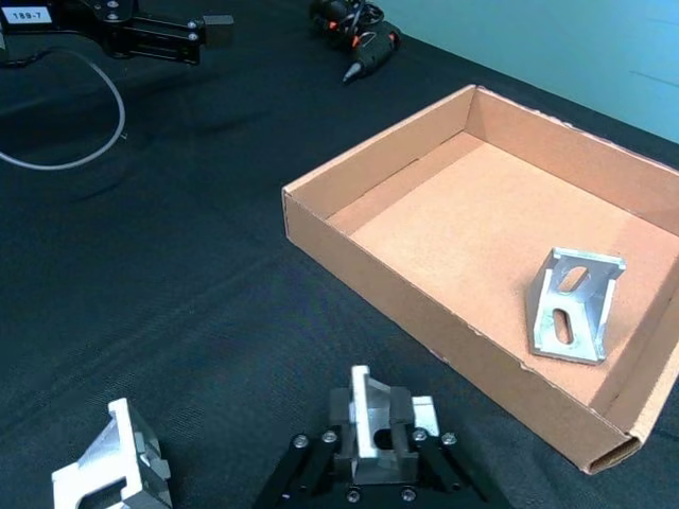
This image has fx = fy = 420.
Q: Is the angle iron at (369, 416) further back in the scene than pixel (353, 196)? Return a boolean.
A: false
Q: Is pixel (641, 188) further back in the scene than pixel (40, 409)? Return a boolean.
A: true
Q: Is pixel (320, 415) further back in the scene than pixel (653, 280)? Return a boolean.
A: false
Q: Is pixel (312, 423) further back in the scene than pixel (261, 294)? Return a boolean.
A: false
